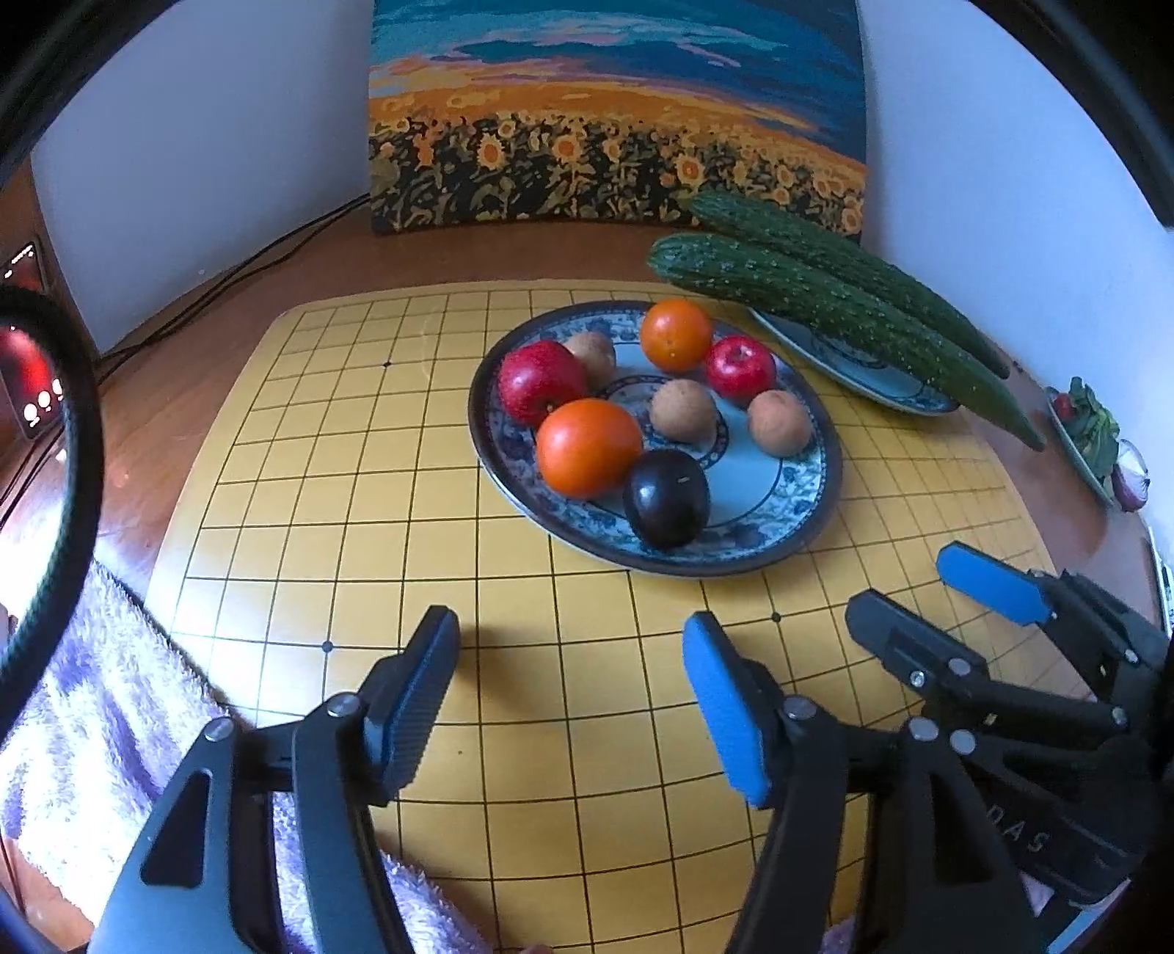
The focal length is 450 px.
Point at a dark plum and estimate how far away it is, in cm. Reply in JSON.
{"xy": [666, 497], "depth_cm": 12.0}
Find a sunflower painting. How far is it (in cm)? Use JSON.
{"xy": [617, 125], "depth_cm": 28.0}
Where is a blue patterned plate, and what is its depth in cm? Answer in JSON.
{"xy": [800, 529], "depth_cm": 13.8}
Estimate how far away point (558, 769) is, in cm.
10.4
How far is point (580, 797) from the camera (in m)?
0.10
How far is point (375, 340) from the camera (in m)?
0.21
